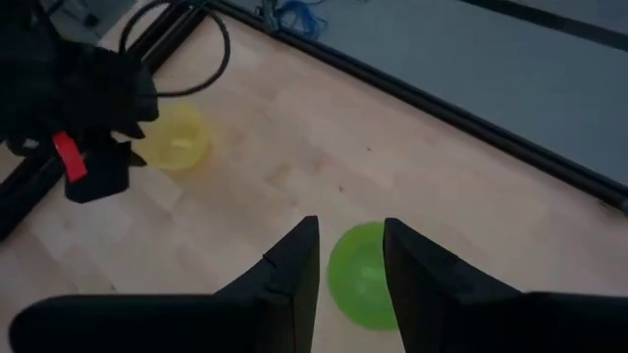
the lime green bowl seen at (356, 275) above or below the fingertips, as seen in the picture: below
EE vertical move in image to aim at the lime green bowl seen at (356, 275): down
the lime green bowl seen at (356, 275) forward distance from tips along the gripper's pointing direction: 24.4 cm
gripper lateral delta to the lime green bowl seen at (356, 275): right by 4.1 cm
